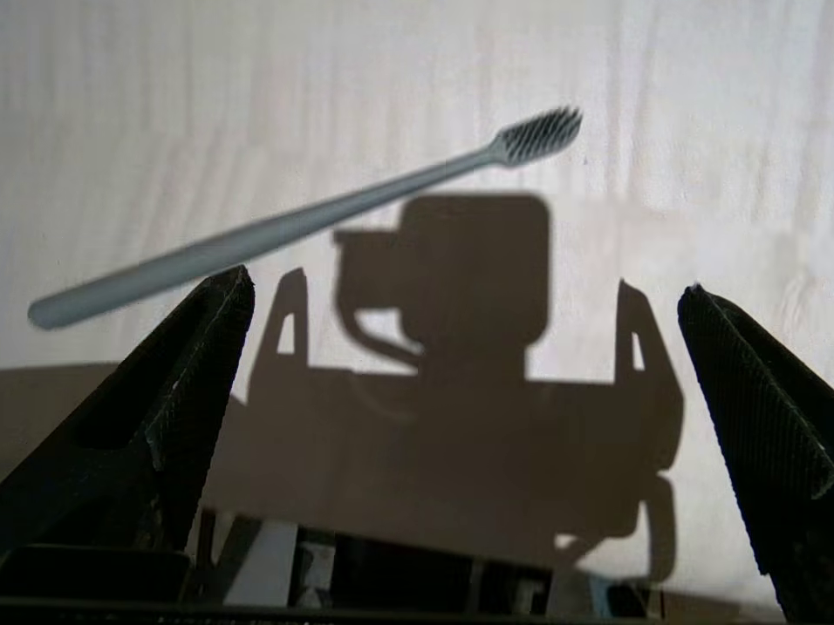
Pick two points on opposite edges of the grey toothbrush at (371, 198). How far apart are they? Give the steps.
True size ≈ 19.3 cm
Endpoints: (33, 323), (580, 121)
Size in pixels = √((580 - 33)² + (323 - 121)²) = 583 px
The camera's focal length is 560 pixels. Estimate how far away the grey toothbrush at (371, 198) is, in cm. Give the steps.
Depth = focal length × true size / size in pixels = 560 × 19.3 / 583 = 18.5 cm
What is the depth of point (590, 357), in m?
0.181
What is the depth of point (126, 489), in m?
0.068
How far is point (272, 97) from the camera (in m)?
0.180
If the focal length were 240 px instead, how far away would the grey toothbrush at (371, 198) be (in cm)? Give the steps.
Depth = focal length × true size / size in pixels = 240 × 19.3 / 583 = 7.9 cm
